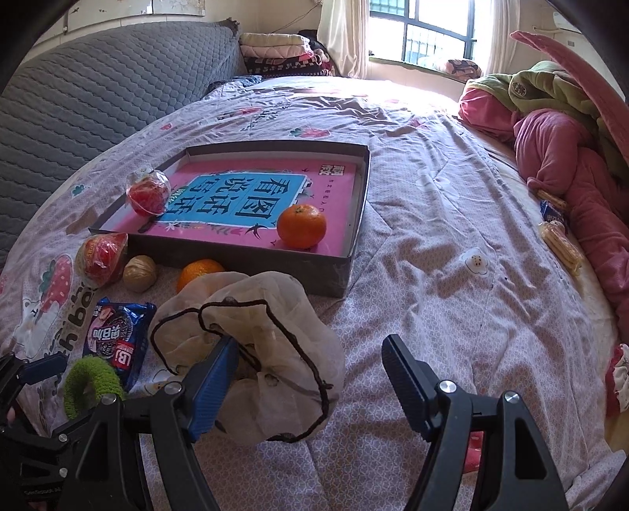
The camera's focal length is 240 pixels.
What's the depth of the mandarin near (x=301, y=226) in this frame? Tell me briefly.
It's about 17.3 centimetres away.
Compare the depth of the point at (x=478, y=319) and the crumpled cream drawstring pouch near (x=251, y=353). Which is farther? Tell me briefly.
It would be the point at (x=478, y=319).
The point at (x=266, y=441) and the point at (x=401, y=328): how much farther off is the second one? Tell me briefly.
I'd say 4.1 centimetres.
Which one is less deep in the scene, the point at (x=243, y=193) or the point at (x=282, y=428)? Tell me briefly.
That's the point at (x=282, y=428).
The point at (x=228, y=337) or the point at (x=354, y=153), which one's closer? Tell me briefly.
The point at (x=228, y=337) is in front.
